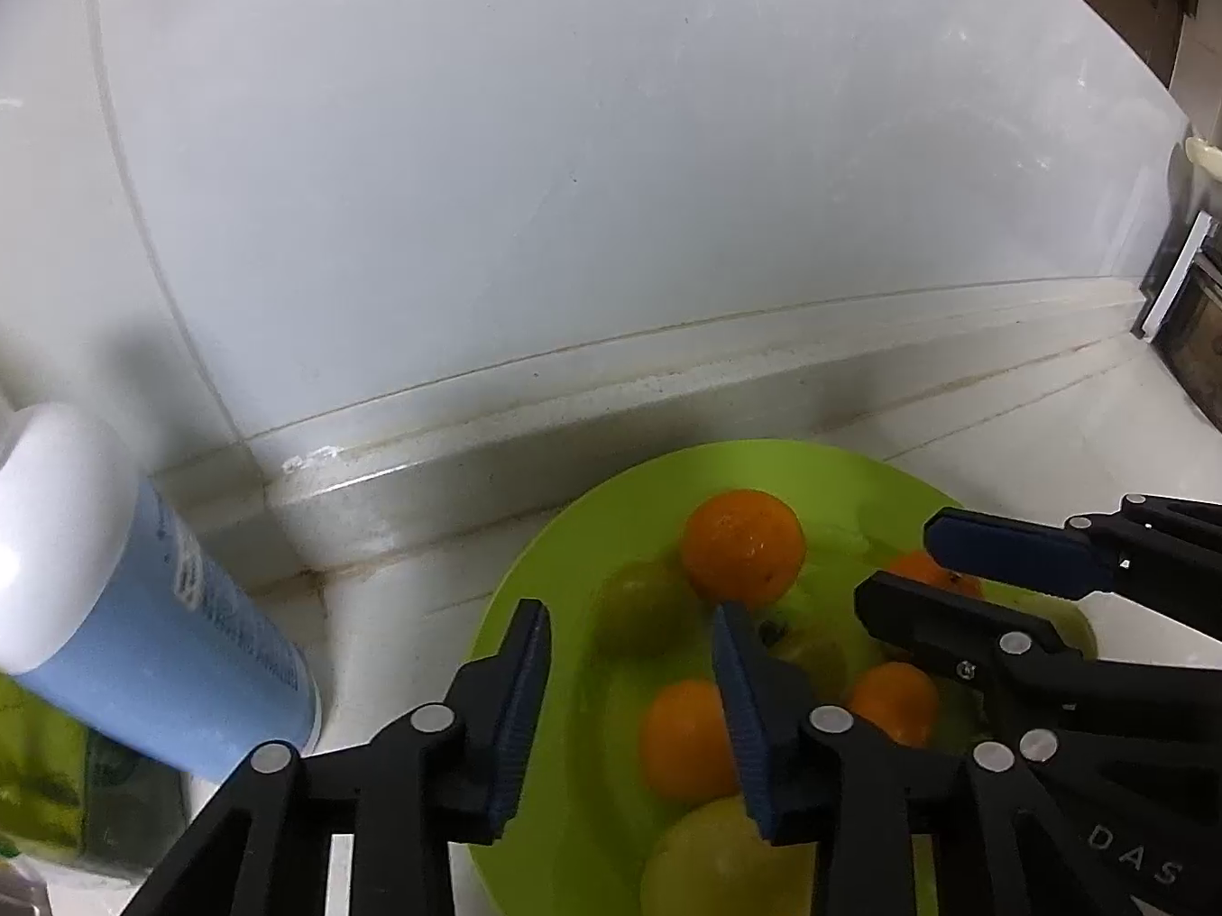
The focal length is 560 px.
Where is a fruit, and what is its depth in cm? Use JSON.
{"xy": [745, 545], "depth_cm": 16.3}
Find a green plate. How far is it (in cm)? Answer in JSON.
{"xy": [565, 870], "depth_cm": 12.0}
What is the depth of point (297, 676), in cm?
13.6
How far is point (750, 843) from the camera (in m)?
0.099
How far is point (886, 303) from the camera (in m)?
0.230
